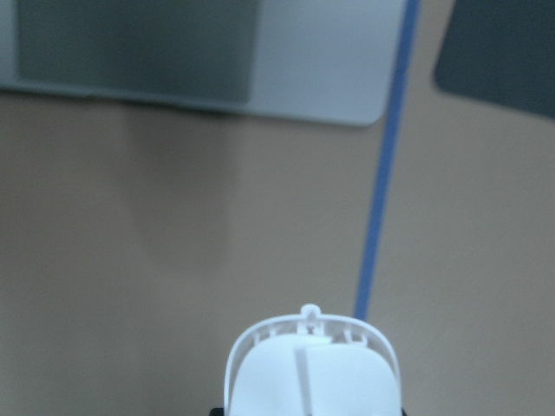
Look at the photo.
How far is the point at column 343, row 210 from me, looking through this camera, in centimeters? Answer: Estimated at 26.5 centimeters.
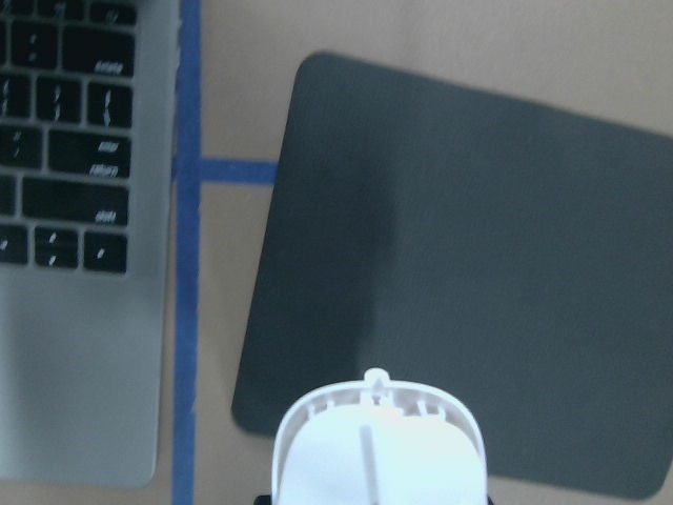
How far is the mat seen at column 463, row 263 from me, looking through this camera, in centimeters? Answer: Estimated at 20.8 centimeters.
